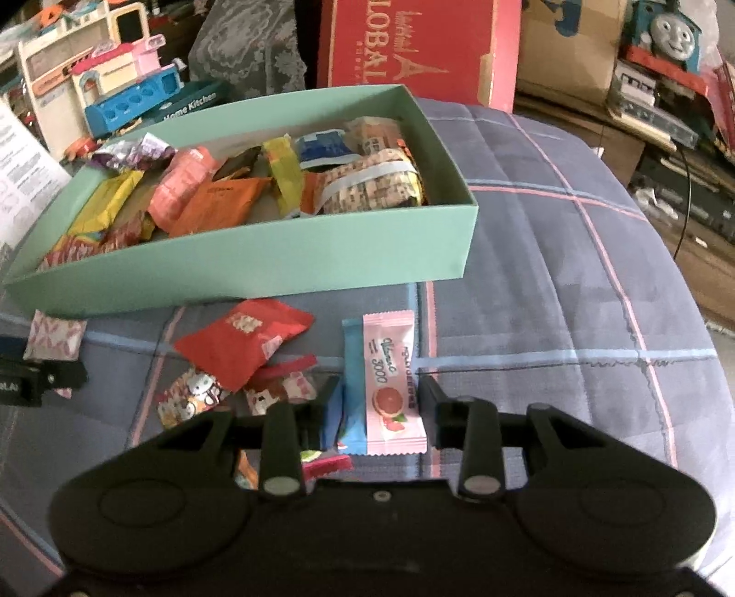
Distance of the plaid cloth located at 551,322 from the lens?
1) 0.522 metres 2) 0.319 metres 3) 0.119 metres 4) 0.194 metres
-> 4
quick q: the red packet located at 244,342 farther from cam than point 497,134?
1) Yes 2) No
-> 2
What's the z-distance of the Hello Kitty wrapper located at 193,395 from the camera?
1) 0.157 metres 2) 0.334 metres
-> 1
At what distance from the camera does the blue packet located at 356,391 appear?
1) 0.067 metres 2) 0.283 metres 3) 0.584 metres 4) 0.137 metres
-> 4
Which has the larger distance to the camera, the pink sachet located at 391,381 or point 356,19?
1) point 356,19 2) the pink sachet located at 391,381
-> 1
